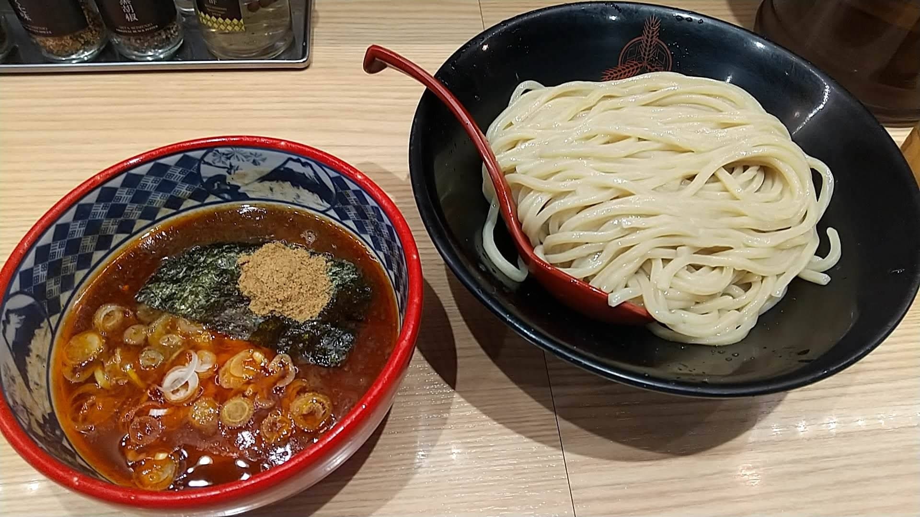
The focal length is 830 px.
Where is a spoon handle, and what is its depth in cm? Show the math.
Location: (469, 126)
Edge pixels: (379, 45), (532, 253)
Apparent span = sqrt((532 - 379)^2 + (253 - 45)^2) = 258 px
Actual span ≈ 11.3 cm
Depth = focal length * actual span / apparent span = 830 * 11.3 / 258 = 36.4 cm
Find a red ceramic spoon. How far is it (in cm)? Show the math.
Location: (508, 208)
Edge pixels: (375, 45), (632, 324)
Apparent span = sqrt((632 - 375)^2 + (324 - 45)^2) = 379 px
Actual span ≈ 16.0 cm
Depth = focal length * actual span / apparent span = 830 * 16.0 / 379 = 35.0 cm
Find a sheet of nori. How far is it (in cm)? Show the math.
Location: (232, 313)
Edge pixels: (149, 278), (357, 326)
Apparent span = sqrt((357 - 149)^2 + (326 - 278)^2) = 213 px
Actual span ≈ 8.6 cm
Depth = focal length * actual span / apparent span = 830 * 8.6 / 213 = 33.5 cm
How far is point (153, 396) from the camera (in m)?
0.308
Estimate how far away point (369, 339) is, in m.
0.323
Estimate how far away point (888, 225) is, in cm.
35.5
